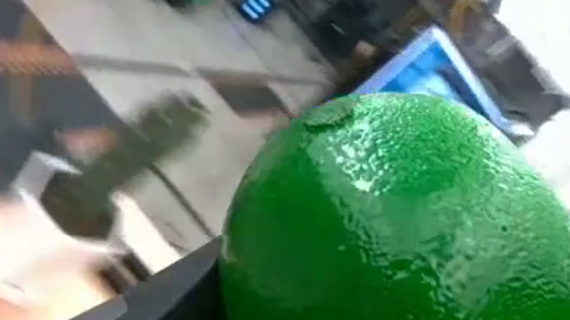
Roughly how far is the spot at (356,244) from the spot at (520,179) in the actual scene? roughly 2.9 centimeters
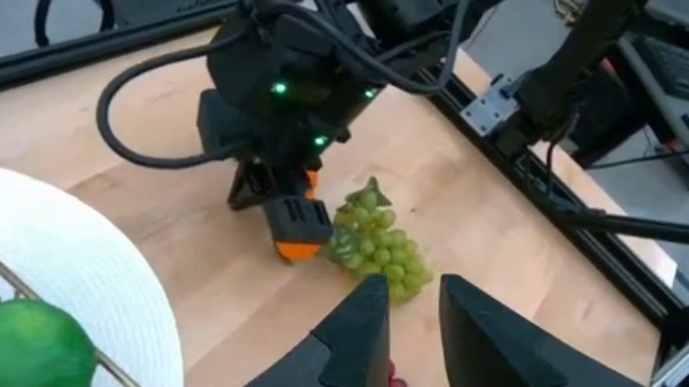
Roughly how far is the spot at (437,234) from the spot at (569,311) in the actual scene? roughly 21.2 centimeters
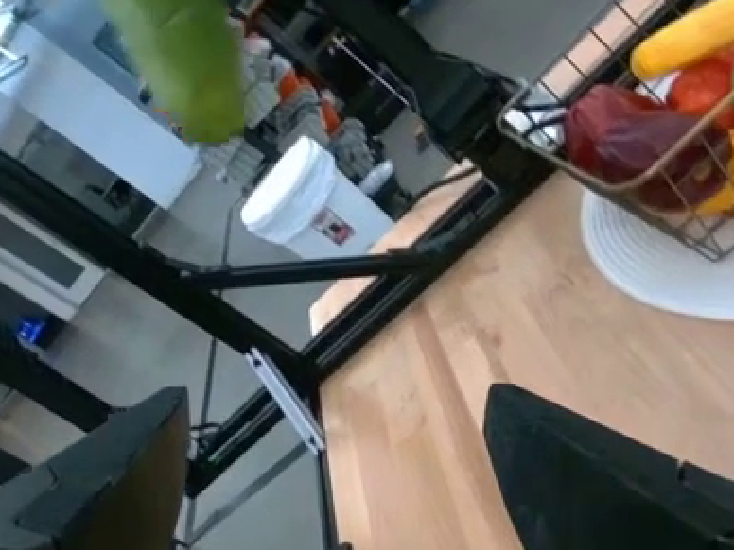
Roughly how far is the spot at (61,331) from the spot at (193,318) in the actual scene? roughly 529.4 centimeters
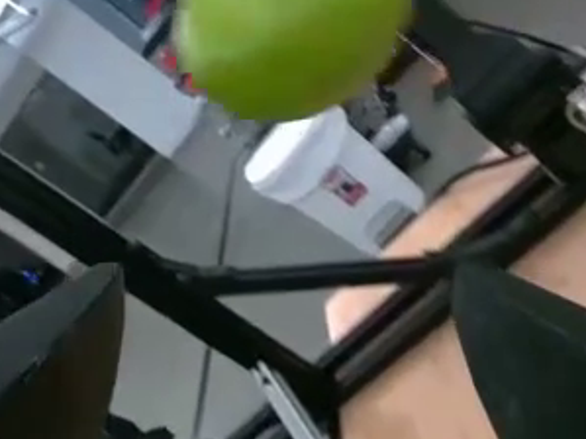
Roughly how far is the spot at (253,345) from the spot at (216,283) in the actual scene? roughly 8.6 centimeters
